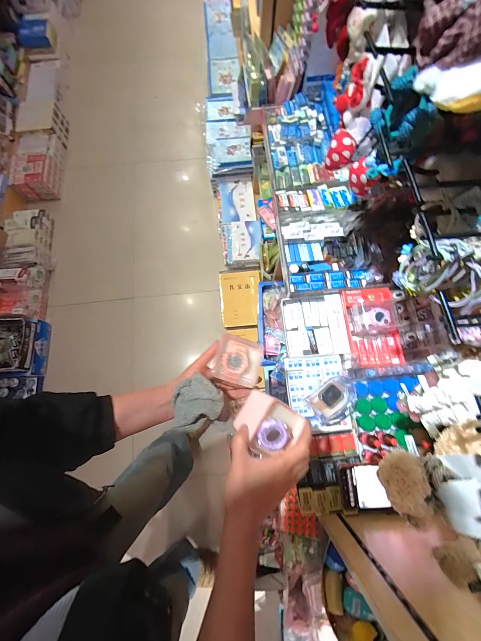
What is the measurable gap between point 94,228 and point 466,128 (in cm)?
190.9

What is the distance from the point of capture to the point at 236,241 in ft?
4.056

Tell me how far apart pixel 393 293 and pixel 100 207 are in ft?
5.800

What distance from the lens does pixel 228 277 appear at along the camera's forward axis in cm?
120.6

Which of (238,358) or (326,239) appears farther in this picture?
(326,239)

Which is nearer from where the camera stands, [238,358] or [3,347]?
[238,358]

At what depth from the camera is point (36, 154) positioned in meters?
1.377

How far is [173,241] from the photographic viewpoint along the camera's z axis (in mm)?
1703

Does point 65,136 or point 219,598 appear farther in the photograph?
point 65,136

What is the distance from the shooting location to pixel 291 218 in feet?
2.164

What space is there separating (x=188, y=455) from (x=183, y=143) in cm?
161.4

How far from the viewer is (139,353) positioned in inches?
54.91

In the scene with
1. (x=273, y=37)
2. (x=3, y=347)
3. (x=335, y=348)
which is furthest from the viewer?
(x=3, y=347)

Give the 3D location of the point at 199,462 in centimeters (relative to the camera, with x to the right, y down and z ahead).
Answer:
(-17.1, 60.1, 113.8)

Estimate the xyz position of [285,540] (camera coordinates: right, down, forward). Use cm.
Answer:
(14.0, 68.1, 83.0)

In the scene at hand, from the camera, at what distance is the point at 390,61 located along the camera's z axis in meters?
0.342

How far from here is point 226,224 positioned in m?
1.289

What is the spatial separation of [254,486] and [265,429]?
0.069m

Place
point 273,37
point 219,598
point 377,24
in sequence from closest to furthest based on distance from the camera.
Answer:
point 219,598 < point 377,24 < point 273,37

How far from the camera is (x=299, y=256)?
65.8 cm

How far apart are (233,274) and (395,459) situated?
1020 mm

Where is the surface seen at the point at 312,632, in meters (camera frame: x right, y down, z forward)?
(0.209, 0.896, 0.771)

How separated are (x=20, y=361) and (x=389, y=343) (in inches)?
52.78
